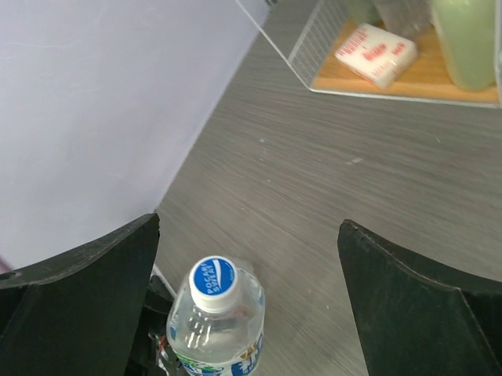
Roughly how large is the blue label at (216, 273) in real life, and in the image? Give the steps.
Physical span ≈ 2.3 cm
Opposite edges: (203, 293), (225, 260)
Span in pixels = √((225 − 203)² + (293 − 260)²) = 40 px
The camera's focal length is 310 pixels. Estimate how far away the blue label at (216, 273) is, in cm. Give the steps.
Distance from the camera = focal length × physical span ÷ span in pixels = 310 × 2.3 ÷ 40 = 17.8 cm
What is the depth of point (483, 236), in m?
0.329
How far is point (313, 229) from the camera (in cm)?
46.5
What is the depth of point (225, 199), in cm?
61.9
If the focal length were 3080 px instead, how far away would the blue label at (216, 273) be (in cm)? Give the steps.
Distance from the camera = focal length × physical span ÷ span in pixels = 3080 × 2.3 ÷ 40 = 177.1 cm
